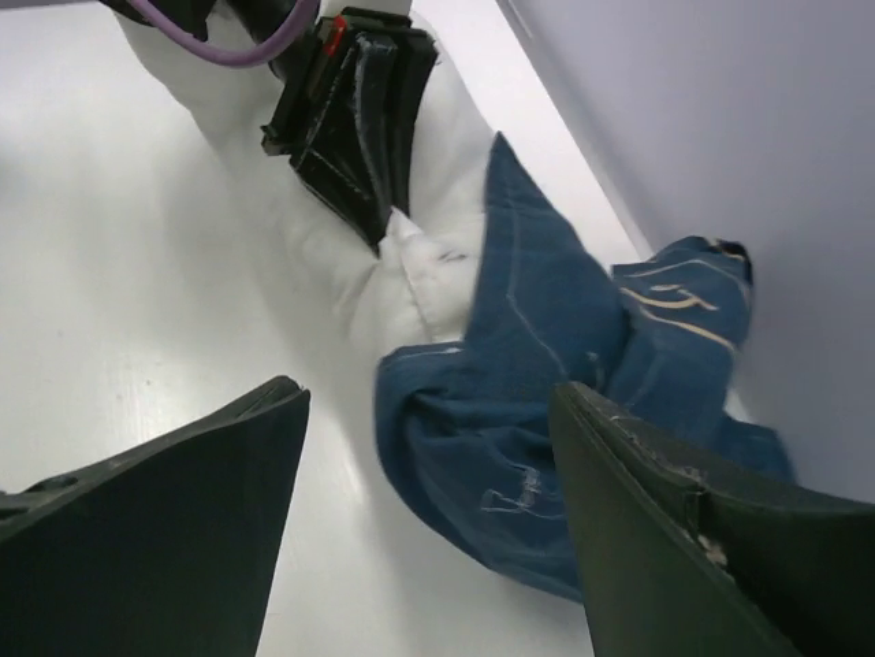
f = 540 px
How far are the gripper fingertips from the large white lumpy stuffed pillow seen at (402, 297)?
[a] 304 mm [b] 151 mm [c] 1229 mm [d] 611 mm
[b]
